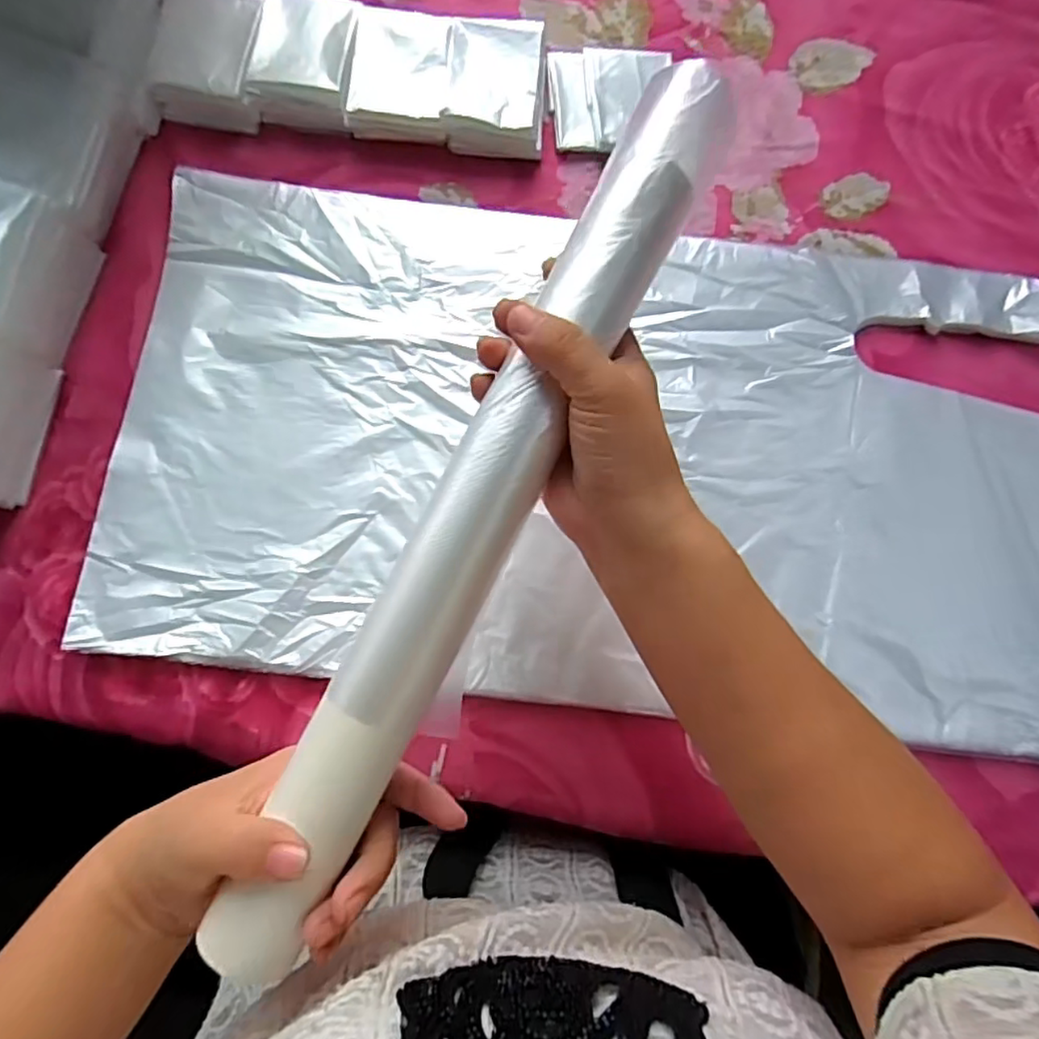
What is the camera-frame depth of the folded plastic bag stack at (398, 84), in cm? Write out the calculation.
Opposite edges: (399, 11), (399, 141)
True size across the line of sight ≈ 9.0 cm
Size in pixels = 141 - 11 = 130 px
Focal length ≈ 630 px
Depth = focal length * true size / size in pixels = 630 * 9.0 / 130 = 43.6 cm
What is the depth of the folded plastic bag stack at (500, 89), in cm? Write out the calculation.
Opposite edges: (493, 19), (493, 157)
True size across the line of sight ≈ 9.6 cm
Size in pixels = 157 - 19 = 138 px
Depth = focal length * true size / size in pixels = 630 * 9.6 / 138 = 43.8 cm
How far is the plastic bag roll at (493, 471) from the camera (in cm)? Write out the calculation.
Opposite edges: (717, 67), (229, 981)
True size across the line of sight ≈ 42.2 cm
Size in pixels = sqrt((717 - 229)^2 + (981 - 67)^2) = 1036 px
Depth = focal length * true size / size in pixels = 630 * 42.2 / 1036 = 25.7 cm
